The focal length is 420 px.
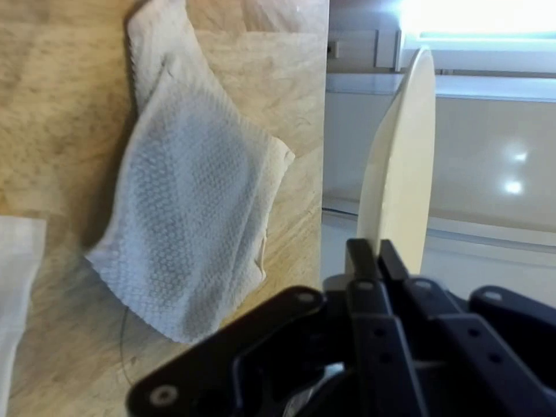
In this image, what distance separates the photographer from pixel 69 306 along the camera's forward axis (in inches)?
8.88

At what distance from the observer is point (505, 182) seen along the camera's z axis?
1217 millimetres

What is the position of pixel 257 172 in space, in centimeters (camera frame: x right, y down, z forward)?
(-1.6, -2.9, 34.4)

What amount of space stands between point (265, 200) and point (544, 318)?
278mm

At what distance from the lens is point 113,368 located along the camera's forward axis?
261 millimetres

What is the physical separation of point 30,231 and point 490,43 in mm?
2053

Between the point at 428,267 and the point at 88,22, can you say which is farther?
the point at 428,267

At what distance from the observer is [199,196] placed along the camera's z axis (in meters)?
0.283

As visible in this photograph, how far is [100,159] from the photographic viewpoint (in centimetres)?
22.8

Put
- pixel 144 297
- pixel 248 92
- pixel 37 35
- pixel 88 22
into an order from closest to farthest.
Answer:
1. pixel 37 35
2. pixel 88 22
3. pixel 144 297
4. pixel 248 92

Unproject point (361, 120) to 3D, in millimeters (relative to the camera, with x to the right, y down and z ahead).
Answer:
(259, -273, 1315)

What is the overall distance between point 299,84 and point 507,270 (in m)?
1.129

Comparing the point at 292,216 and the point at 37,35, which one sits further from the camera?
the point at 292,216

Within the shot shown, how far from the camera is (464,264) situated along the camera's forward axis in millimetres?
1321

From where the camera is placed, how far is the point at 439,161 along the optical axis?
126.3cm

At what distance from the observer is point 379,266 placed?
0.143 meters

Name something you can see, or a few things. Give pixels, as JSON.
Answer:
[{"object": "plate", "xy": [406, 156]}]

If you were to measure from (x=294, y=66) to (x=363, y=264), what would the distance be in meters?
0.323
